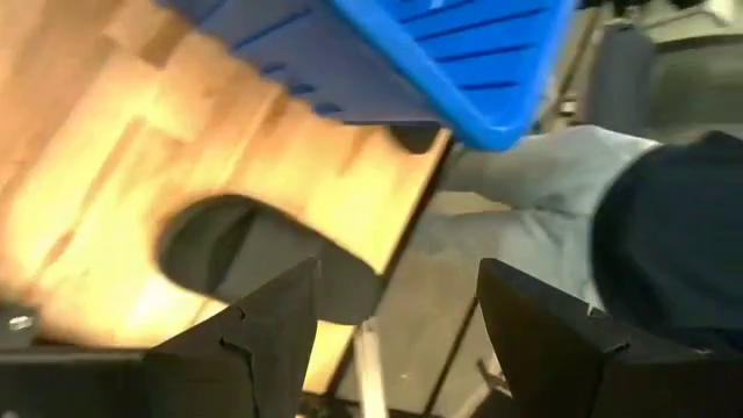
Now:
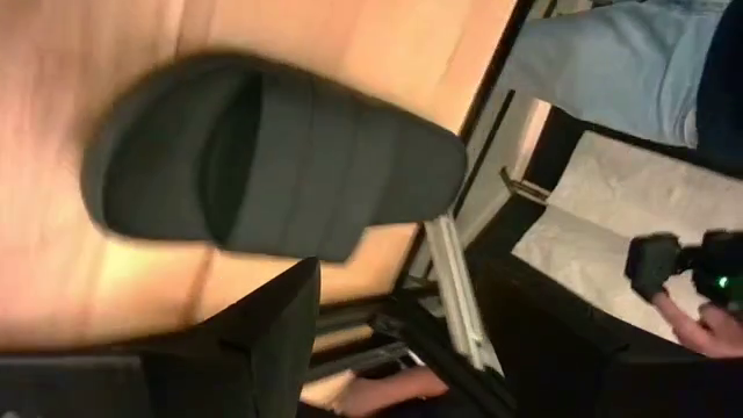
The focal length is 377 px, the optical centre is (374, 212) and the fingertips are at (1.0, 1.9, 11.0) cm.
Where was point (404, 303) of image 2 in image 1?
[334, 406]
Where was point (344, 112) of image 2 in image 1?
[291, 231]
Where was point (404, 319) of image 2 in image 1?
[331, 412]
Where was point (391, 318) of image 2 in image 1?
[323, 409]
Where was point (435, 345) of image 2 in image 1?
out of view
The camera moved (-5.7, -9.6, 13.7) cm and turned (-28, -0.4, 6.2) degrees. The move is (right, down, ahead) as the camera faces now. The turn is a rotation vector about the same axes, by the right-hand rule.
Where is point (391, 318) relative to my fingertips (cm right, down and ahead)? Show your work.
Match in image 1: (323, 409)
Lens distortion: small
Corrected for the turn = (323, 409) rotated by (28, 0.4, -6.2) degrees = (341, 213)
Parallax in y = 213 - 318 = -105 px
Pixels from centre = 213 - 212 = 1 px
Depth = (focal length * move down - pixels from centre * move ahead) / parallax = (377 * (-9.6) - 1 * 13.7) / (-105) = (-3619.2 - 13.7) / (-105) = -3632.9 / (-105) = 34.6 cm
Right of the camera = (x - centre x) * depth / focal length = (391 - 374) * 34.6 / 377 = 1.6 cm
Down from the camera = (y - centre y) * depth / focal length = (318 - 212) * 34.6 / 377 = 9.7 cm
From the fingertips = (right, down, depth) - fingertips = (1.6, 9.7, 34.6) - (1.0, 1.9, 11.0) = (0.6, 7.8, 23.6) cm
Is that point where the fingertips would close? no
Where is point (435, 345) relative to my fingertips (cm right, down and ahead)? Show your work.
Match in image 1: out of view, so can't triangulate
Estimated depth ≈ 32.1 cm
Right of the camera = (x - centre x) * depth / focal length = (435 - 374) * 32.1 / 377 = 5.2 cm
Down from the camera = (y - centre y) * depth / focal length = (345 - 212) * 32.1 / 377 = 11.3 cm
From the fingertips = (right, down, depth) - fingertips = (5.2, 11.3, 32.1) - (1.0, 1.9, 11.0) = (4.2, 9.4, 21.1) cm
Is that point where the fingertips would close? no
